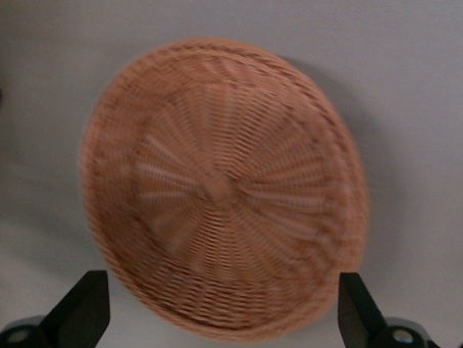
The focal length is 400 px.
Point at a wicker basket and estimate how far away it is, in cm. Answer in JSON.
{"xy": [225, 192], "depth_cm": 40.9}
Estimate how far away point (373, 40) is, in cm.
34.8
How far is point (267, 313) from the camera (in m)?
0.383
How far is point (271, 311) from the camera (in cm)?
38.1
